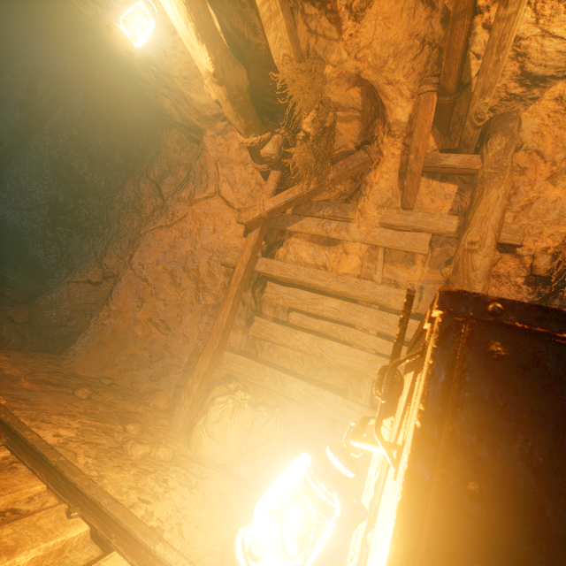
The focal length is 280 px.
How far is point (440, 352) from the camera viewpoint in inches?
21.6

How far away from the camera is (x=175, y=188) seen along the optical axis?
5.54m

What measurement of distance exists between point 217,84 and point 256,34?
84 cm

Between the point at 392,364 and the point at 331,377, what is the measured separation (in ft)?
10.5

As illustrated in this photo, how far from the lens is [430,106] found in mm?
2947

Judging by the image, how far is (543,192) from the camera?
9.94 feet

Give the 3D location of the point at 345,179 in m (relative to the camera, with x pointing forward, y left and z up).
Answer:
(3.65, -0.80, 1.34)

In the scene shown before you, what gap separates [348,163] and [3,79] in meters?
11.9

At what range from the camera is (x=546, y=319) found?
50 cm

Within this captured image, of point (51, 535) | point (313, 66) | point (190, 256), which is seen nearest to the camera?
point (51, 535)

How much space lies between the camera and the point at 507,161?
9.84ft

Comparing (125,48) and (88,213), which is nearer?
(125,48)

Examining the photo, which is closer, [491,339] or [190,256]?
[491,339]

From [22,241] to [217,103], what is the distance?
7403 millimetres

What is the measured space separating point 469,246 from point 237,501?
10.3 feet

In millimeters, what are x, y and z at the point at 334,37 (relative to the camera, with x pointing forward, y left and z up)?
(2971, -543, 2576)

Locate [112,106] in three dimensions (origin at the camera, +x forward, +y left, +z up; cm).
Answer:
(610, 367, 380)

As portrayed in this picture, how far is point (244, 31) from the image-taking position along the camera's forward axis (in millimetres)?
3244

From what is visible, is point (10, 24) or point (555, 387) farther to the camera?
point (10, 24)

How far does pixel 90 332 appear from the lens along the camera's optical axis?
4.34m

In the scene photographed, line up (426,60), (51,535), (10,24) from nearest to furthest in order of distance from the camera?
(51,535) → (426,60) → (10,24)

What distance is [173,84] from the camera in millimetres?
4242

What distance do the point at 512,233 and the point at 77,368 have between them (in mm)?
5674
